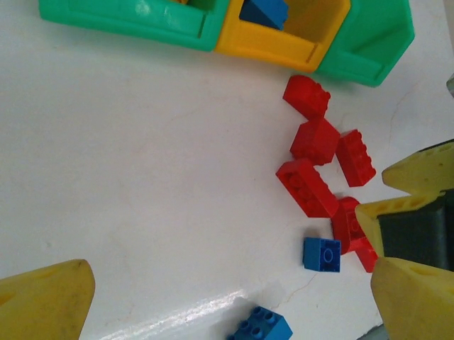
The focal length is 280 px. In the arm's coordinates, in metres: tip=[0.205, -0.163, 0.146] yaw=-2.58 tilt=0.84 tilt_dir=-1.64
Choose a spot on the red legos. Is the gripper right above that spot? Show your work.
Red legos: pixel (306, 187)
Where the gripper would land: (133, 247)
Offset right in the picture: about 0.152 m
Offset up in the picture: about 0.050 m
Picture right, in the arm's axes = (cos(yaw), sin(yaw)) = (cos(-2.58), sin(-2.58)) = (-0.846, -0.533)
Picture up, in the arm's axes = (-sin(yaw), cos(yaw)) = (0.533, -0.846)
Move = offset right * picture right + offset up * picture up = 0.152 * (-0.846, -0.533) + 0.050 * (0.533, -0.846) = (-0.102, -0.123) m
Target = tip + move = (0.205, -0.163) + (-0.102, -0.123) = (0.103, -0.286) m
Length of the move = sqrt((-0.102)^2 + (-0.123)^2) = 0.160 m
Lined up (within 0.02 m)? 0.160 >= 0.02, so no
